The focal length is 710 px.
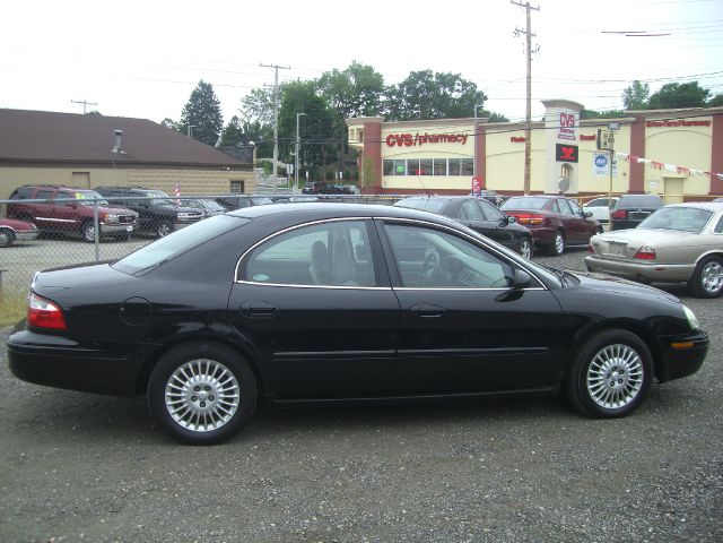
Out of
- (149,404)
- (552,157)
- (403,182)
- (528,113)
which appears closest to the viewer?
(149,404)

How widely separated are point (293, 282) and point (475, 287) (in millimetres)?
1292

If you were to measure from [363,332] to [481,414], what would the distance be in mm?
1309

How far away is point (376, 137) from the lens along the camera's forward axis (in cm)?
6109

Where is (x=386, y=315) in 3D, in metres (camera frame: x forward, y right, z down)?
(4.79, 0.17, 0.29)

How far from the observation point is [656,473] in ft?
14.3

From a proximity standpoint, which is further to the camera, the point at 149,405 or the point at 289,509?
the point at 149,405

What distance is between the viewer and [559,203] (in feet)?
59.8

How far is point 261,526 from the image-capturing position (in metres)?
3.64

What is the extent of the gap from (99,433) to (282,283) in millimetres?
1650

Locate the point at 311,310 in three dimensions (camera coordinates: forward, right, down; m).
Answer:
(4.70, -0.33, 0.26)

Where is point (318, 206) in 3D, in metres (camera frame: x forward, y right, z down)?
(5.20, -0.32, -0.47)

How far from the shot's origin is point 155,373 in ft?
15.0

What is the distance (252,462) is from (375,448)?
813mm

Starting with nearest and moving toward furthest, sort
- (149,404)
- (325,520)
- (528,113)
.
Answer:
(325,520) → (149,404) → (528,113)

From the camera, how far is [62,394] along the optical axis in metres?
5.75

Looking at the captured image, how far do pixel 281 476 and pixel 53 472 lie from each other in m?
1.37

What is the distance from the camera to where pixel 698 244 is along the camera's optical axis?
1110 cm

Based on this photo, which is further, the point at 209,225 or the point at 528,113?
the point at 528,113

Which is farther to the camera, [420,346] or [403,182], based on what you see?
[403,182]

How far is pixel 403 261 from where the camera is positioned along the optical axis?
5008 mm

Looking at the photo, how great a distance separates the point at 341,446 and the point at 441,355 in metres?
0.91

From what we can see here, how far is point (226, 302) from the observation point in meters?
4.60
